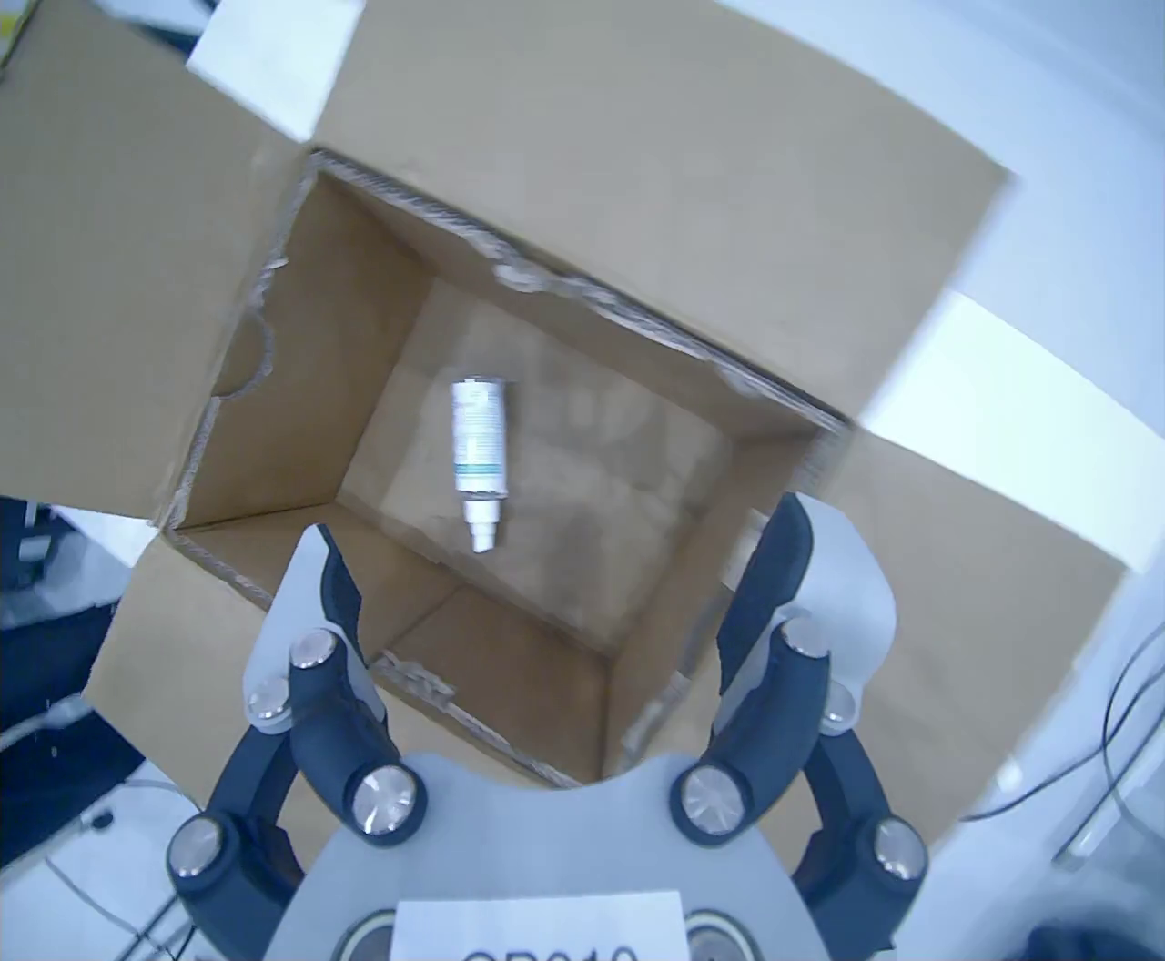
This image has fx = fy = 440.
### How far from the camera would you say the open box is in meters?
0.187m

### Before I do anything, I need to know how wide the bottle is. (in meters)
0.041m

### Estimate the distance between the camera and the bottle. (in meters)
0.333m

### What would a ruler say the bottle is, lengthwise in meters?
0.138m

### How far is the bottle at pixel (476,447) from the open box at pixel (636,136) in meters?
0.222m

